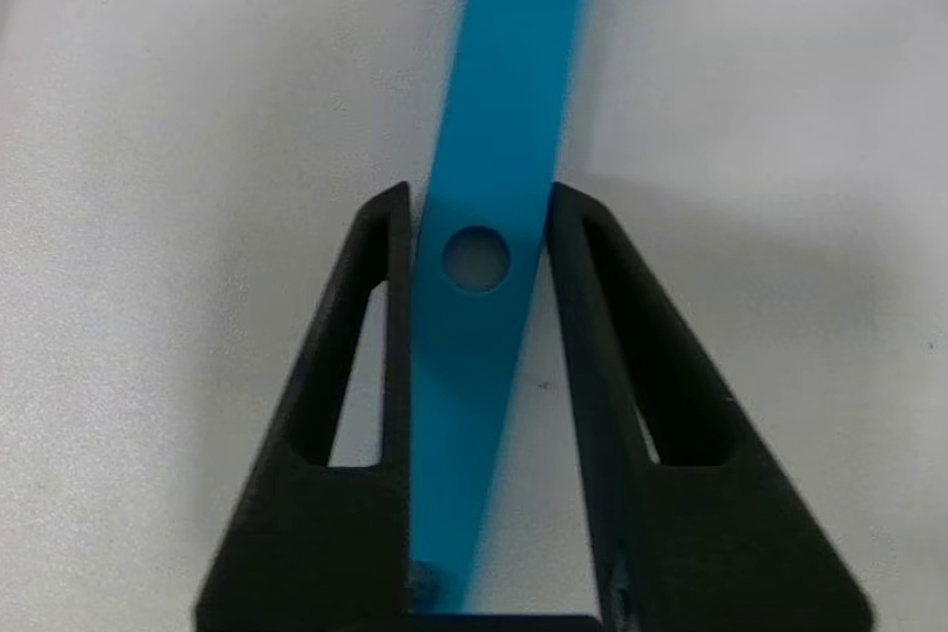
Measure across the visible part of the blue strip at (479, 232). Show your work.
Actual span ~ 1.8 cm
Edge pixels: (422, 222), (542, 244)
Span in the image = sqrt((542 - 422)**2 + (244 - 222)**2) = 122 px
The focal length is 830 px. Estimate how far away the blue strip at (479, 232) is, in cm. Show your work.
Distance = focal length * actual span / span in the image = 830 * 1.8 / 122 = 12.2 cm
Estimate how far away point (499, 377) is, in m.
0.122
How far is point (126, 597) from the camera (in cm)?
13.3
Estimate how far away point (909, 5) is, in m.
0.130
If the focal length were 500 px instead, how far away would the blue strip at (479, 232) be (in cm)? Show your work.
Distance = focal length * actual span / span in the image = 500 * 1.8 / 122 = 7.4 cm
